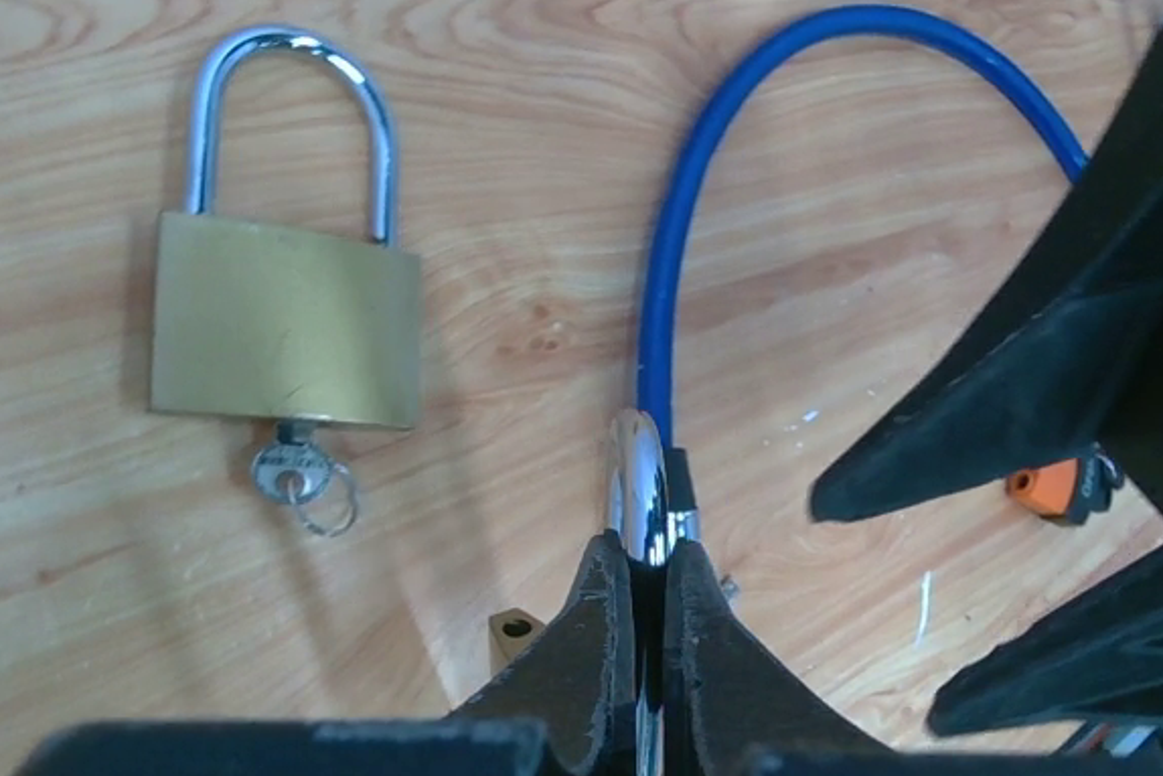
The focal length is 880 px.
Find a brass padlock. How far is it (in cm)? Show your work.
Pixel: (288, 304)
Endpoints: (279, 501), (302, 32)
Size in the image = sqrt((302 - 279)^2 + (501 - 32)^2) = 470 px
Physical size: about 13.1 cm
Depth = focal length * physical size / size in the image = 880 * 13.1 / 470 = 24.5 cm
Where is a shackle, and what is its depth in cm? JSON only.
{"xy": [266, 37], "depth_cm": 23.7}
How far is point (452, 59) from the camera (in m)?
0.27
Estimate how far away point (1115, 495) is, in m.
0.49
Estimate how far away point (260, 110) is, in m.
0.24
